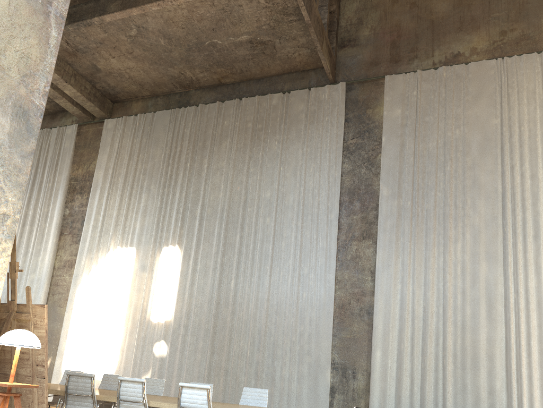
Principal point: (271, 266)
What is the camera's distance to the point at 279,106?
40.6 ft

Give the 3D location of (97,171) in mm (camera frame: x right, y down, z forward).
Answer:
(-5287, -2895, 14187)

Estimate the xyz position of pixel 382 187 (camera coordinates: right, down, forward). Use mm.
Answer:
(2561, -1838, 10742)

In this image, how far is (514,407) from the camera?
8635mm

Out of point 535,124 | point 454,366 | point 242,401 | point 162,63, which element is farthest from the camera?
point 162,63

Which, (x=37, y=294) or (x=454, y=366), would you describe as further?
(x=37, y=294)

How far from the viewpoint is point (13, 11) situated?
3.31 meters

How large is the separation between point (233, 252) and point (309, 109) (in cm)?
417

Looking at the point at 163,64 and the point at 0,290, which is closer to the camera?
the point at 0,290

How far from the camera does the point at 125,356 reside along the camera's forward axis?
12065 millimetres

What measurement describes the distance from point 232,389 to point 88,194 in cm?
779

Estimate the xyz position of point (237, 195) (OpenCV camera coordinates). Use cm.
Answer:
(-89, -185, 1212)

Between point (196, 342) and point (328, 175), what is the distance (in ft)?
17.0

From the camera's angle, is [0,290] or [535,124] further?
[535,124]

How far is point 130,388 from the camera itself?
579 centimetres

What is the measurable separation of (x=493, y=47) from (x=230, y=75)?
671cm

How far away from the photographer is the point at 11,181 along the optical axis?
329 cm

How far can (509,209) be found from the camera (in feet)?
31.6

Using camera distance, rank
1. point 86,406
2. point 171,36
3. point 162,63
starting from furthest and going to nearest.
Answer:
point 162,63 > point 171,36 > point 86,406

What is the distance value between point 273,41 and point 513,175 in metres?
6.51

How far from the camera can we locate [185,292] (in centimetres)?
1194

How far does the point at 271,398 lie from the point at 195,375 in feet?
6.61

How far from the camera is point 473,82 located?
10.6 m
